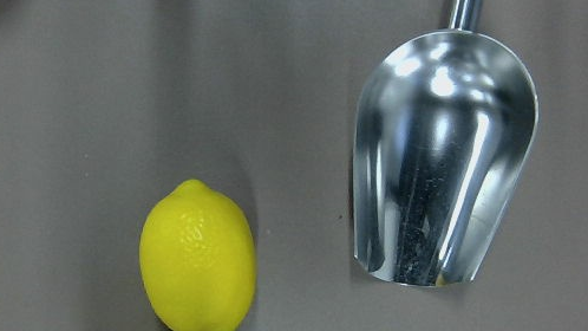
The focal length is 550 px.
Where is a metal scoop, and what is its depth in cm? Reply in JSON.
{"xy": [444, 150], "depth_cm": 31.4}
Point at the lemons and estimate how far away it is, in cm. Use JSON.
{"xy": [197, 278], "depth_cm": 28.0}
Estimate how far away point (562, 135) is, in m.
0.336
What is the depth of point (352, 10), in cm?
34.5
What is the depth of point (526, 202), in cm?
33.6
